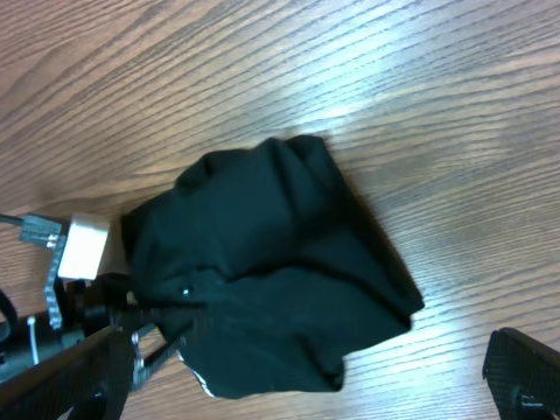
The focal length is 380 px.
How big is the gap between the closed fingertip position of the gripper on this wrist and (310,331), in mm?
244

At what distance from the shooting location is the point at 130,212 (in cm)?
35.9

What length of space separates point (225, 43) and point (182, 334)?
0.232 metres

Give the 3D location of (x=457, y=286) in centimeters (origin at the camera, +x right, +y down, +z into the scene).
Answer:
(14.9, 6.4, 30.6)

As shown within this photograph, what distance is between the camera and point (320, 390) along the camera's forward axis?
350mm

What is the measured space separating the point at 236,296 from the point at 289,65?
19.2 centimetres

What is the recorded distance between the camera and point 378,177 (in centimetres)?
29.8

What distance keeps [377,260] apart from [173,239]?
170mm

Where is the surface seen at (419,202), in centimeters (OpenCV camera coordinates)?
(11.2, -0.6, 29.5)

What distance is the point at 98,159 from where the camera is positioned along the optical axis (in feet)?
1.164

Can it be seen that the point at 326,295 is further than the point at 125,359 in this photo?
Yes

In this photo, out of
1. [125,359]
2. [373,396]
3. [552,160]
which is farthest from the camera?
[373,396]

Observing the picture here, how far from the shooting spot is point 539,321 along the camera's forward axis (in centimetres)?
29.7

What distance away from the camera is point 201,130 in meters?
0.324

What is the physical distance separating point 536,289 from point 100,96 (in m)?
0.400

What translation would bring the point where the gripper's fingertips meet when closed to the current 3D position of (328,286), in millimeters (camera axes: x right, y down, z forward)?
(33, 28, 215)

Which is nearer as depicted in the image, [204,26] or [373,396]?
[204,26]

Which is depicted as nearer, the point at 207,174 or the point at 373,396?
the point at 207,174

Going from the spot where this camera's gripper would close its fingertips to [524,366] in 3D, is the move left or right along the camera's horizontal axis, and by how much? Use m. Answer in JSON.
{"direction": "right", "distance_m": 0.044}

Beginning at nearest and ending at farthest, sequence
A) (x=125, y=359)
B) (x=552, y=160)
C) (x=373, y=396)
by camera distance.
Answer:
(x=125, y=359) → (x=552, y=160) → (x=373, y=396)

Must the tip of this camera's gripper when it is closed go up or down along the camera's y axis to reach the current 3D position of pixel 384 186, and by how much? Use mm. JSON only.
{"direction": "up", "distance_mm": 54}

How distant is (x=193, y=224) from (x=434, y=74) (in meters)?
0.220

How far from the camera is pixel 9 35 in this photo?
34.4 centimetres

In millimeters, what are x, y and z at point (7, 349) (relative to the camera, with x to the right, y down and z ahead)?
(-178, 92, 262)

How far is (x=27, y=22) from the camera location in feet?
1.104

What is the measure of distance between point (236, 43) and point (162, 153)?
11.3 centimetres

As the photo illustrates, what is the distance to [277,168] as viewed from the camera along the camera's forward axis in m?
0.291
